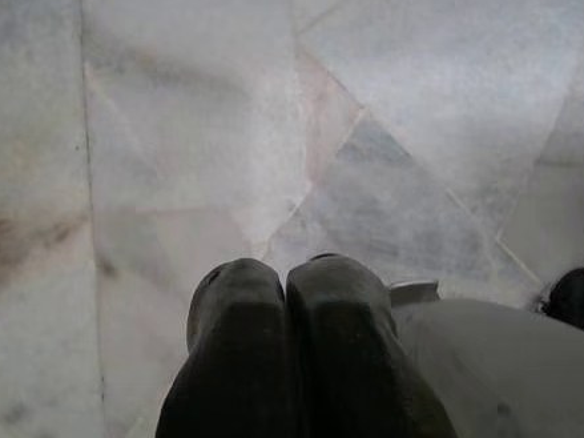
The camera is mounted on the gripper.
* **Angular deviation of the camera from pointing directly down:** 3 deg
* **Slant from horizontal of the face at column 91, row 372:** 0 deg
